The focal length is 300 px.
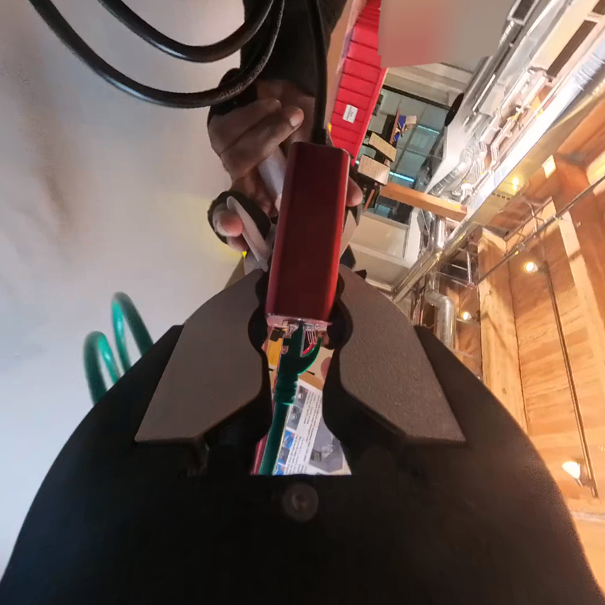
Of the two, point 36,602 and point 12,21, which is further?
point 12,21

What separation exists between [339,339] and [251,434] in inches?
1.67

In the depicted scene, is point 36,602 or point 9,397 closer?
point 36,602

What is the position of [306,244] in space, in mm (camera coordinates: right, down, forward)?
(1, -20, 99)

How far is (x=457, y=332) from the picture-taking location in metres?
4.72

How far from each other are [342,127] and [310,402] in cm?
73.4

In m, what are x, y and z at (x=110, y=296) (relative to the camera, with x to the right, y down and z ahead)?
(-0.165, -0.007, 0.255)

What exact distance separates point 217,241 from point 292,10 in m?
0.30

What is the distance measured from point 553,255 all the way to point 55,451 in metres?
4.59

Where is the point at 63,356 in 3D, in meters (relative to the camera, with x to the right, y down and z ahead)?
(-0.183, 0.040, 0.227)

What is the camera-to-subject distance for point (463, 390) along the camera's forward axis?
74 mm

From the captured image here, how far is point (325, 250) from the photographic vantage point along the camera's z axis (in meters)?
0.10

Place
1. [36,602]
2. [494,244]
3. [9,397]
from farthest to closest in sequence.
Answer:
[494,244] > [9,397] > [36,602]

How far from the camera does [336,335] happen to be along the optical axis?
0.344 ft

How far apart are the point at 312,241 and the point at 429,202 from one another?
17.026ft

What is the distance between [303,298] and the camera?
0.10 meters

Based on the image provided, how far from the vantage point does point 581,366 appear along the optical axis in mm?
2747

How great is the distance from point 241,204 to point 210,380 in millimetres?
153

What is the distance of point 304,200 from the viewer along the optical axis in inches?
3.97

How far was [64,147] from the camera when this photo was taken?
0.545 feet

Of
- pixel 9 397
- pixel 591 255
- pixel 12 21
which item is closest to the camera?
pixel 12 21

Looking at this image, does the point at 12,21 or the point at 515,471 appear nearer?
the point at 515,471

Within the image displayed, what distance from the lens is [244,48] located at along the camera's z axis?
215 mm
